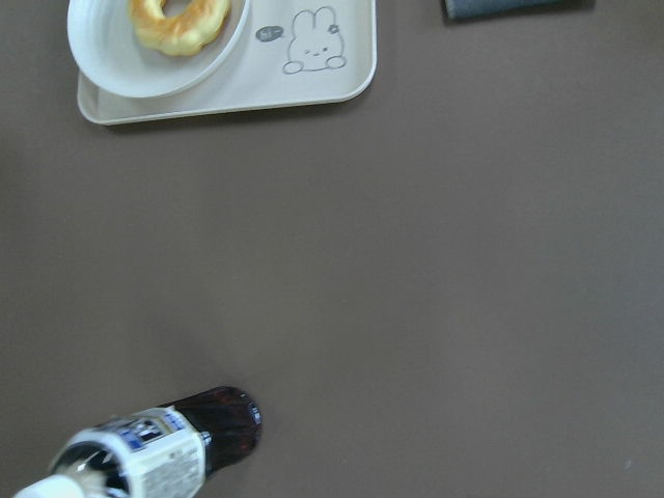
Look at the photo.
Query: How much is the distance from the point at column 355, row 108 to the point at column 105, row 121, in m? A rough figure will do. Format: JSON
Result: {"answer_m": 0.25}
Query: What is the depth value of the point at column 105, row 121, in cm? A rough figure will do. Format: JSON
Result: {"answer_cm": 48}
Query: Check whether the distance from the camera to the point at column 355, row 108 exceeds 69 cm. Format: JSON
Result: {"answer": false}
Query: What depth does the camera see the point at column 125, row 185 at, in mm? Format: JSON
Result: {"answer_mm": 476}
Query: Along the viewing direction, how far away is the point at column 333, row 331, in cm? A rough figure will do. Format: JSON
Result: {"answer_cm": 41}
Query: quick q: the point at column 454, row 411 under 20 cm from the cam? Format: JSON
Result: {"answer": false}
